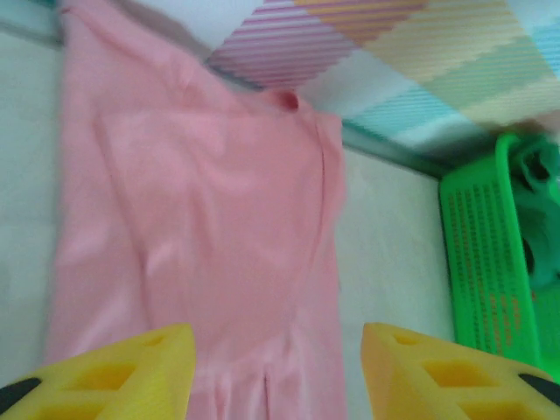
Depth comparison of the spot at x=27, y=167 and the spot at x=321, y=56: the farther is the spot at x=321, y=56.
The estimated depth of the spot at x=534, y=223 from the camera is 406 millimetres.
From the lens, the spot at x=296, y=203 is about 299 millimetres away.
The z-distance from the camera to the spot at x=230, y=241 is 249 millimetres.
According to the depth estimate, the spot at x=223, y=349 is 232 millimetres from the camera.
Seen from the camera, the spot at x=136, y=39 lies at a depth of 218 millimetres.
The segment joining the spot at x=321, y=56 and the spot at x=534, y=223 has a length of 333 millimetres.
